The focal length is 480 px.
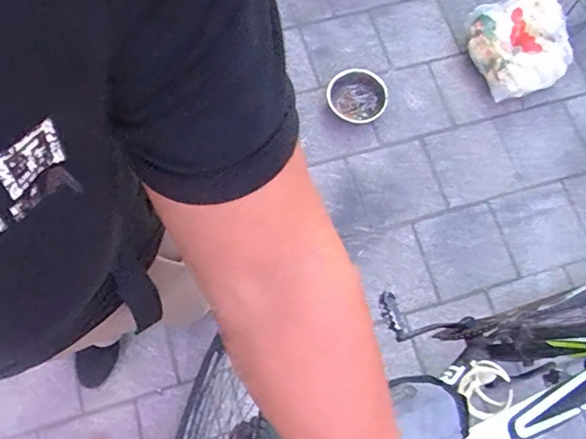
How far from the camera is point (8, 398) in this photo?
1231mm

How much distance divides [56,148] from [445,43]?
159.4 centimetres

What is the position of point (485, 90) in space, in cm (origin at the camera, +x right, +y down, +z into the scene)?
(60.6, -40.7, 150.7)

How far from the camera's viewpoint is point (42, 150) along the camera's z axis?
0.199 meters

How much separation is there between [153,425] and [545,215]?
1.243m

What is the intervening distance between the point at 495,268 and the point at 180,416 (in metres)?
0.963

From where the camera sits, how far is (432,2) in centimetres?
160.0

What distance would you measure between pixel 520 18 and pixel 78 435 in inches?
65.40

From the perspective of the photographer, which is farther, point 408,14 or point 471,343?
point 408,14

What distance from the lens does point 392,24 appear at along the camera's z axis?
1.562 metres

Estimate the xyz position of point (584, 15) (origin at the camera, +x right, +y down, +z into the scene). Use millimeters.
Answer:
(1016, -713, 1656)

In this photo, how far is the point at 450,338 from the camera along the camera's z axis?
3.453ft

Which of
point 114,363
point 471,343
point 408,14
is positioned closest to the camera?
point 471,343

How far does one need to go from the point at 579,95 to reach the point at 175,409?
1573 millimetres

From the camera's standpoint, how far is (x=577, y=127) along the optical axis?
1536 millimetres

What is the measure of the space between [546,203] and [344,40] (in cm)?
82.1

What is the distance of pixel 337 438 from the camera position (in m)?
0.285

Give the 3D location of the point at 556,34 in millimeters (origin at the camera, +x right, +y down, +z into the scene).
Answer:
(776, -543, 1399)

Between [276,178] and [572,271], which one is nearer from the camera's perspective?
[276,178]

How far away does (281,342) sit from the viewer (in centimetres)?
27.7

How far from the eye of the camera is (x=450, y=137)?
148.7 cm

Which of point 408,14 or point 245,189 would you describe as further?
point 408,14

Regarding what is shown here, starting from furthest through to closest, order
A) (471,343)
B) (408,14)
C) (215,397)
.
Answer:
(408,14), (215,397), (471,343)
